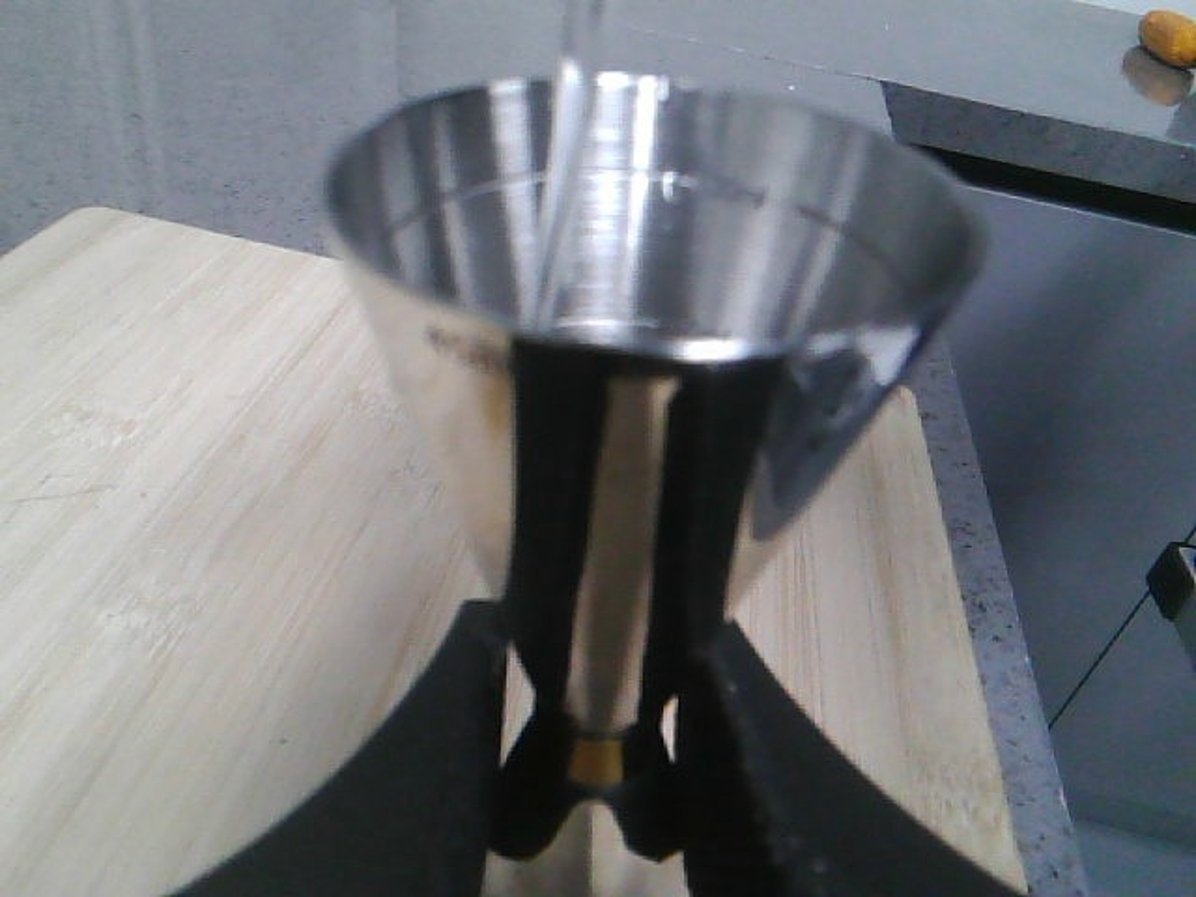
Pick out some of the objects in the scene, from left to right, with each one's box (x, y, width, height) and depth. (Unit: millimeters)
wooden cutting board: [0, 209, 1024, 688]; 213 mm
orange vegetable: [1138, 9, 58, 58]; 905 mm

